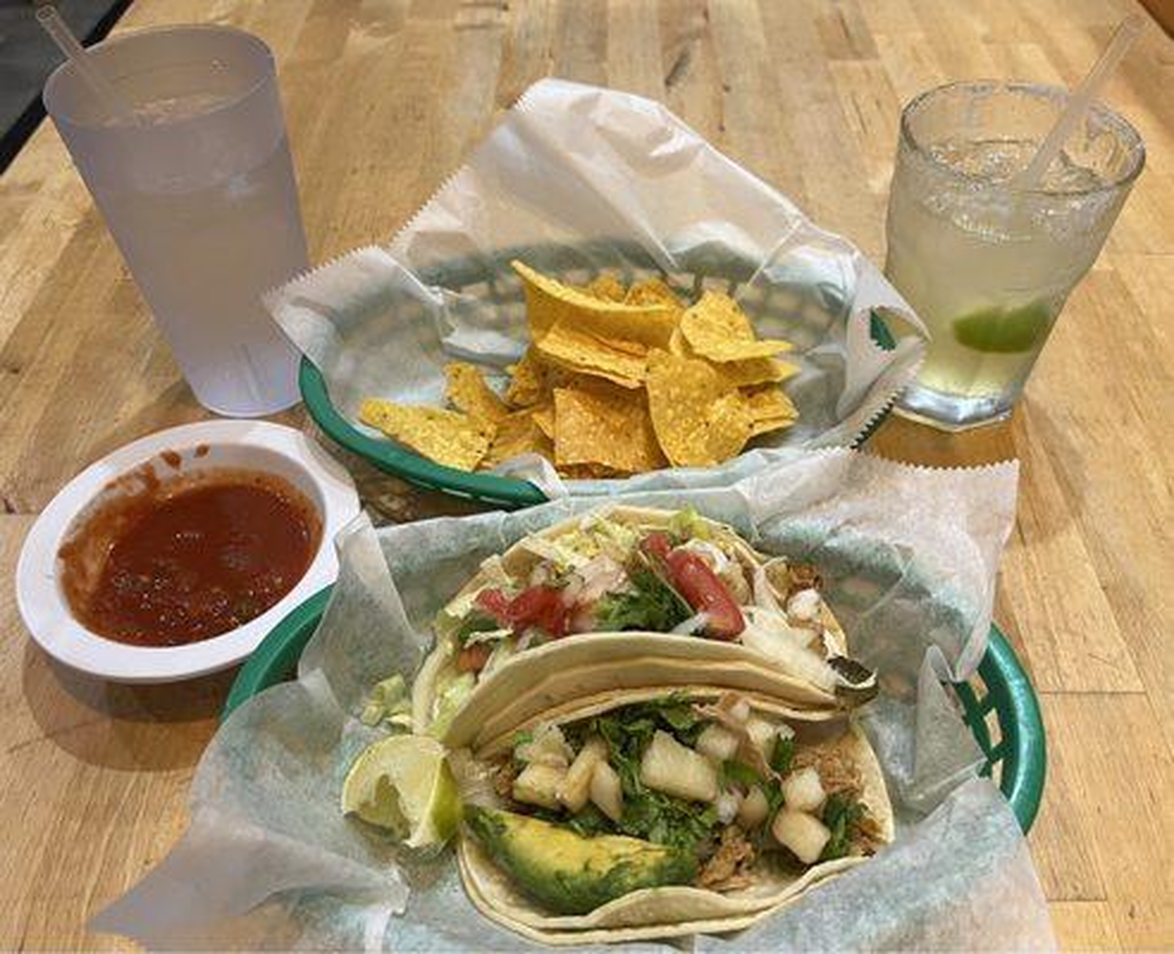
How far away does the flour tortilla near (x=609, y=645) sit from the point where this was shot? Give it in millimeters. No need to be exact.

Roughly 457 mm.

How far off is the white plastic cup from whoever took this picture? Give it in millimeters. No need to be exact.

Roughly 558 mm.

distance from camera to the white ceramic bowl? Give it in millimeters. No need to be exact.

Roughly 559 mm.

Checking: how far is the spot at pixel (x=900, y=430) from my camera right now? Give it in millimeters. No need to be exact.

Roughly 601 mm.

